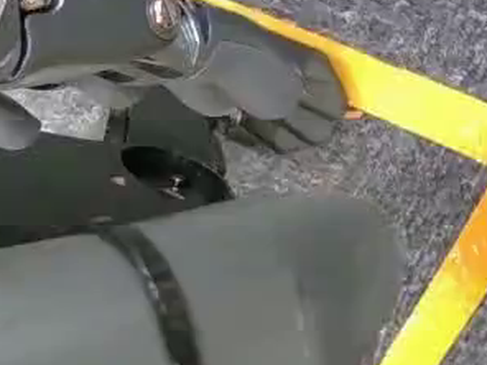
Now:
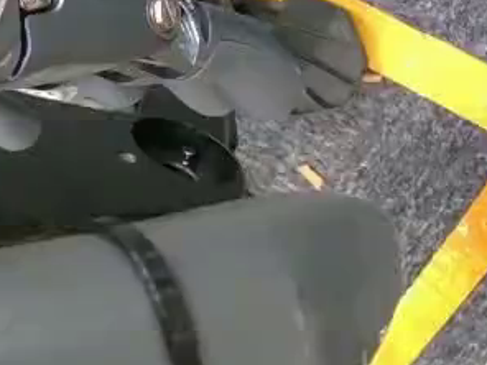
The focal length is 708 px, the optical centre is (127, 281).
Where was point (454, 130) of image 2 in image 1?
[438, 159]
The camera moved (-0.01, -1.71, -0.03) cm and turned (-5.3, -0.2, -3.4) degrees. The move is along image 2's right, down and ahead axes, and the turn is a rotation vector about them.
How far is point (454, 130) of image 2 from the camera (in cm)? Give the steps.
In image 1: (438, 159)
Lens distortion: small
Corrected for the turn = (438, 159) rotated by (5.3, 0.2, 3.4) degrees = (456, 109)
Parallax in y = 109 - 130 = -21 px
Pixels from centre = 109 - 281 = -172 px
Depth = (focal length * move down - pixels from centre * move ahead) / parallax = (708 * (-1.71) - (-172) * (-0.03)) / (-21) = (-1210.68 - 5.16) / (-21) = -1215.84 / (-21) = 57.9 cm
